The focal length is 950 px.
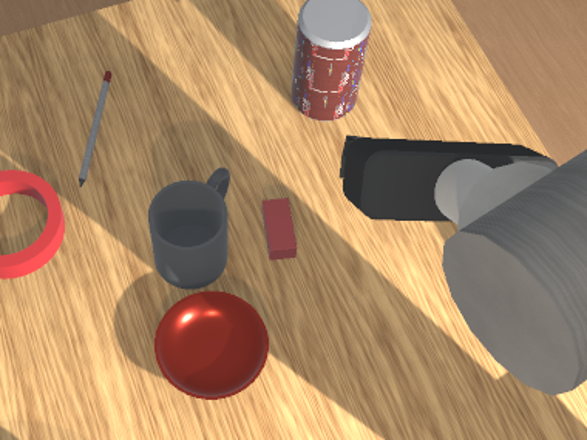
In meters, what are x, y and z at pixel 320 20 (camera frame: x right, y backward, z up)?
(0.024, -0.842, 0.178)

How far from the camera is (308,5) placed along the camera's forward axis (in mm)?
849

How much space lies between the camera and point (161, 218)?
831 mm

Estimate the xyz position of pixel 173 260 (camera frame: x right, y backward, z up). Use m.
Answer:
(-0.101, -0.796, -0.034)

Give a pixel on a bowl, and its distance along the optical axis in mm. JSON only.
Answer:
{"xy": [210, 345], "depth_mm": 817}

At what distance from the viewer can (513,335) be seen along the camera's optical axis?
0.482 metres

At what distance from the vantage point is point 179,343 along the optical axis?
2.672 ft

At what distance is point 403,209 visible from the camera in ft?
2.027

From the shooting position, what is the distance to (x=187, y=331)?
0.820 metres

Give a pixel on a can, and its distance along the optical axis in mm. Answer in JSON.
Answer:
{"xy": [329, 54], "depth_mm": 841}

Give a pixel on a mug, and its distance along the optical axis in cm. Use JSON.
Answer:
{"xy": [190, 226], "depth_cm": 86.9}

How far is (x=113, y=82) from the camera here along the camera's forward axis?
0.945 metres

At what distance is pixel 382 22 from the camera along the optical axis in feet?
3.287
